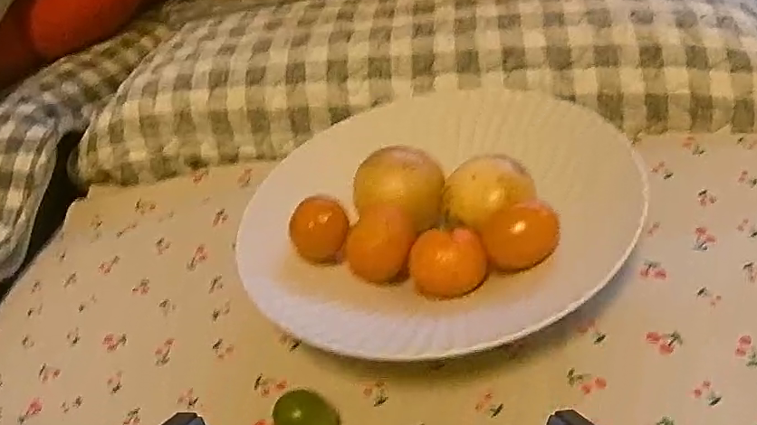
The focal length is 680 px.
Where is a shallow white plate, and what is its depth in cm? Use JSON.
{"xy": [585, 168], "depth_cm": 34.7}
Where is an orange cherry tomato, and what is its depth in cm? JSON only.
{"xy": [519, 237], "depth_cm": 31.1}
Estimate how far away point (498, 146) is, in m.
0.392
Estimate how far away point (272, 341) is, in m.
0.354
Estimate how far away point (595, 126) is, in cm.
35.8
